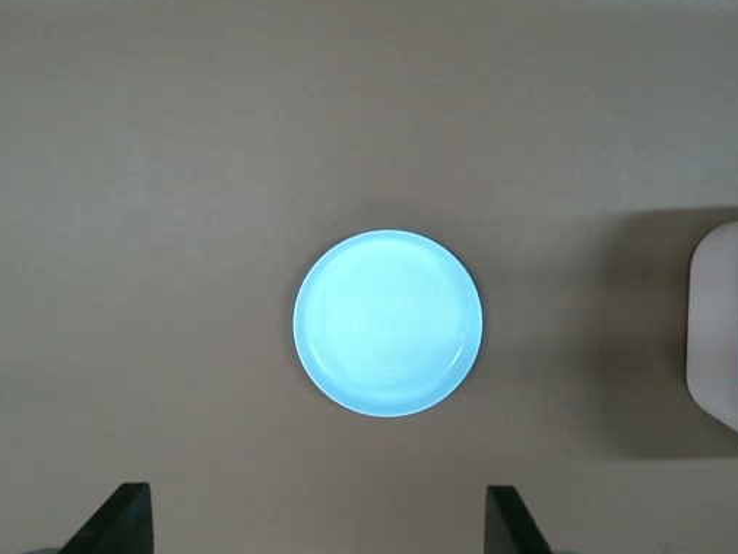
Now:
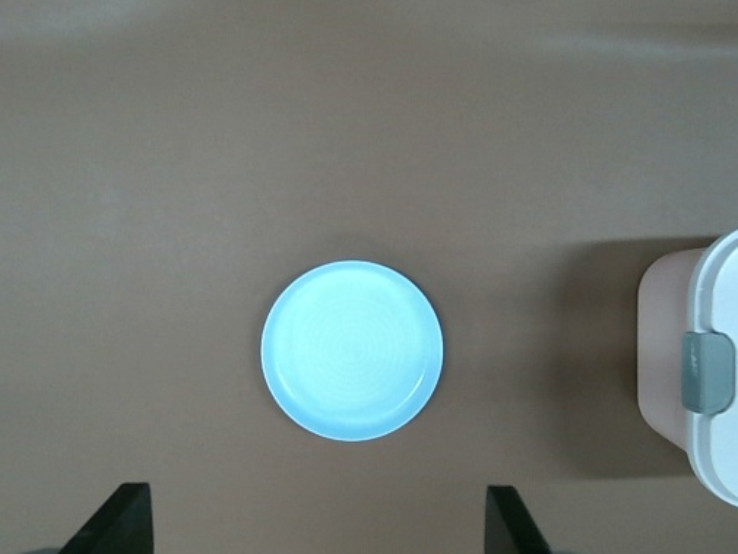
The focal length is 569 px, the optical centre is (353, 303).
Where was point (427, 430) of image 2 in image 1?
[464, 406]
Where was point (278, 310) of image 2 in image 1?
[311, 281]
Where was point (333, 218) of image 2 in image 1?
[369, 185]
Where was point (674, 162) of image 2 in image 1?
[735, 125]
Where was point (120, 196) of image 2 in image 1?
[148, 163]
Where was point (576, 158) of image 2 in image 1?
[628, 121]
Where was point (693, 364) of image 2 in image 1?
out of view
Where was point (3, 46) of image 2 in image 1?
[27, 5]
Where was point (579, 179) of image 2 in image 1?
[630, 143]
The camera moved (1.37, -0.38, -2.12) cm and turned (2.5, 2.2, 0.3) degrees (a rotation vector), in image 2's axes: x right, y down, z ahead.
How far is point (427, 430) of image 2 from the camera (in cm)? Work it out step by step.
Match in image 1: (464, 406)
Lens distortion: small
Corrected for the turn = (464, 406) rotated by (-2.5, -2.2, -0.3) degrees = (443, 431)
Parallax in x = 443 - 427 = 16 px
Pixels from centre = 443 - 353 = 90 px
Depth = (focal length * move right - pixels from centre * move ahead) / parallax = (569 * 1.37 - 90 * (-2.12)) / 16 = (779.53 - (-190.8)) / 16 = 970.33 / 16 = 60.6 cm
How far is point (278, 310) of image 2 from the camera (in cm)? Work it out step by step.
Match in image 1: (311, 281)
Lens distortion: small
Corrected for the turn = (311, 281) rotated by (-2.5, -2.2, -0.3) degrees = (289, 306)
Parallax in x = 289 - 278 = 11 px
Pixels from centre = 289 - 353 = -64 px
Depth = (focal length * move right - pixels from centre * move ahead) / parallax = (569 * 1.37 - (-64) * (-2.12)) / 11 = (779.53 - 135.68) / 11 = 643.85 / 11 = 58.5 cm
